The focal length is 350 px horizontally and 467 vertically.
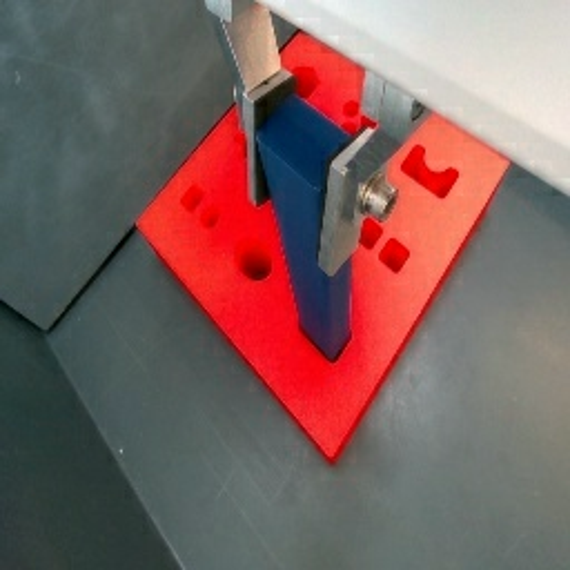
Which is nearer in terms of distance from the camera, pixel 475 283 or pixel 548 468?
pixel 548 468

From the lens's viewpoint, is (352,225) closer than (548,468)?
Yes

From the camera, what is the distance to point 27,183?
323 millimetres

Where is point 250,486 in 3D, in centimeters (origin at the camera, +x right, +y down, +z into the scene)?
(-2.2, 11.7, 27.3)

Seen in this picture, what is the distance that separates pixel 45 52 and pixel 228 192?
0.651 ft

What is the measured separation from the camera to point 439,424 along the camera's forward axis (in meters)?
0.266

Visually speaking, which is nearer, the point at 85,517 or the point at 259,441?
the point at 85,517

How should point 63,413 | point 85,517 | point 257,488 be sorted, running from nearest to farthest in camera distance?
point 85,517, point 257,488, point 63,413

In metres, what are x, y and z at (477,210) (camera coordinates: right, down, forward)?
(0.153, -0.045, 0.266)

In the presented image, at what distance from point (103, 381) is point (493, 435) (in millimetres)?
329

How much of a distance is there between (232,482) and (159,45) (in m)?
0.329

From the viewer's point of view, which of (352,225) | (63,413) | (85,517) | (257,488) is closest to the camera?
(352,225)

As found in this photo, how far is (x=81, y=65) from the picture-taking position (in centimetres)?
33.3

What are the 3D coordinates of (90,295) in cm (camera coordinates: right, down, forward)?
(-19.3, 0.6, 35.6)

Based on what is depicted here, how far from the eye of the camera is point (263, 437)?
0.284 meters

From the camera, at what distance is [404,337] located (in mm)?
244

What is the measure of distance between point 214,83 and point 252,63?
11.62 inches

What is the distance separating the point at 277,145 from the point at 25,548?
0.716 feet

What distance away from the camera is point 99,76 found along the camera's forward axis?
0.340 metres

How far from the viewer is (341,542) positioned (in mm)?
251

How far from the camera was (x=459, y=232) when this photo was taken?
262mm

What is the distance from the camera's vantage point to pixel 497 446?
255mm

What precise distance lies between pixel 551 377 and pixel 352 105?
0.236 metres
